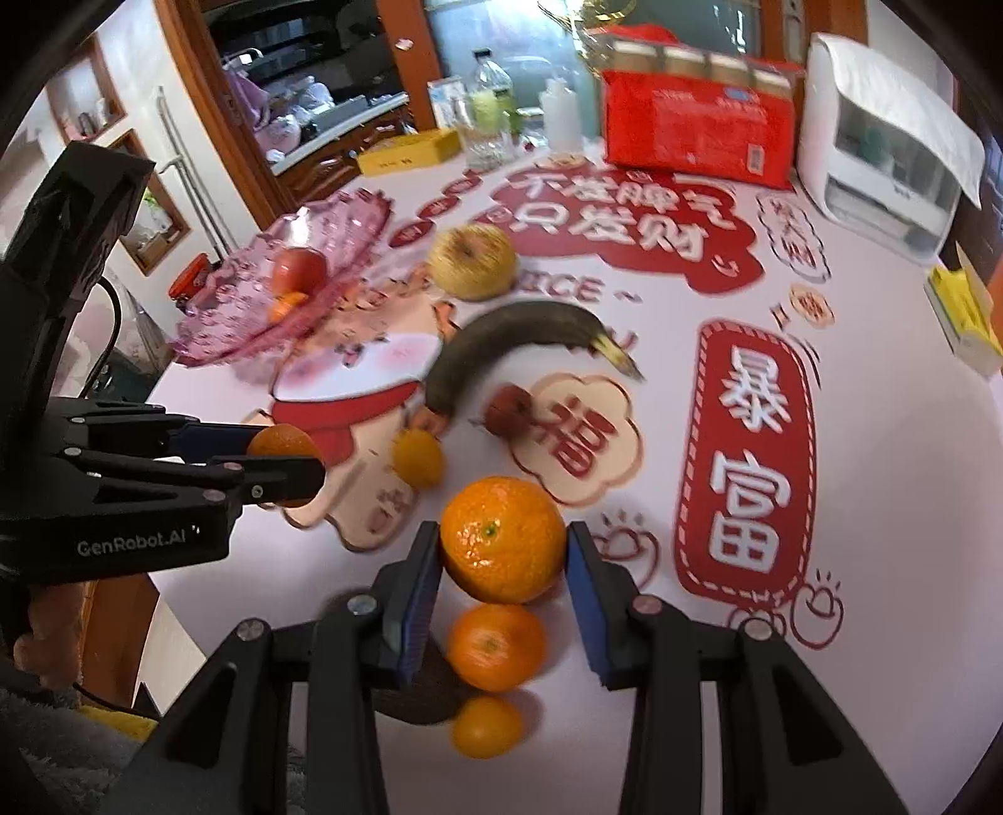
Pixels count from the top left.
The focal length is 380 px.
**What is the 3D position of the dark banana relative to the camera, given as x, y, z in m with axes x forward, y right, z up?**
(0.257, 0.005, 0.072)

